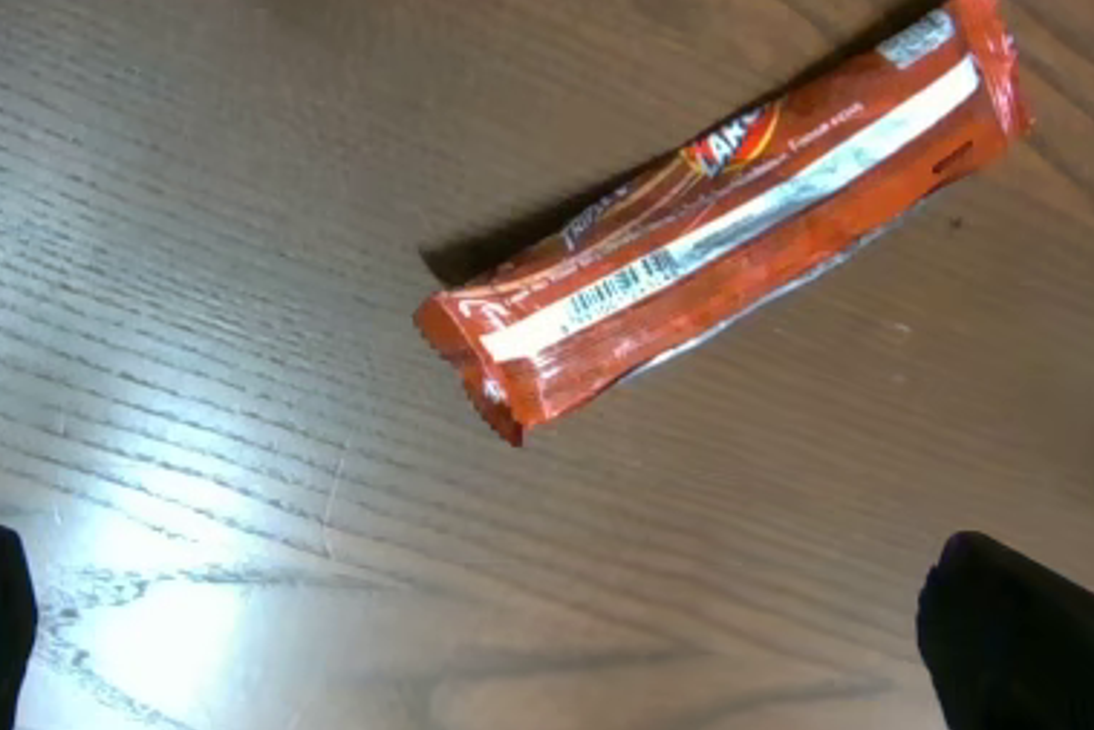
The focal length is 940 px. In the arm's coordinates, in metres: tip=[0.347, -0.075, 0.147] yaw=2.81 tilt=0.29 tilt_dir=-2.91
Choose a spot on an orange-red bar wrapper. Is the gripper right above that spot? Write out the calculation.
Orange-red bar wrapper: pixel (763, 203)
Going straight down, the gripper lands at: (317, 206)
Offset right in the picture ≈ 0.113 m
Offset up in the picture ≈ 0.001 m
Picture right, in the arm's axes = (cos(yaw), sin(yaw)) = (cos(2.81), sin(2.81)) = (-0.946, 0.326)
Picture up, in the arm's axes = (-sin(yaw), cos(yaw)) = (-0.326, -0.946)
Move = offset right × picture right + offset up × picture up = 0.113 × (-0.946, 0.326) + 0.001 × (-0.326, -0.946) = (-0.107, 0.036) m
Goal = tip + move = (0.347, -0.075) + (-0.107, 0.036) = (0.240, -0.039) m
Length of the move = √((-0.107)² + 0.036²) = 0.113 m
Lined up (within 0.02 m)? 0.113 ≥ 0.02, so no
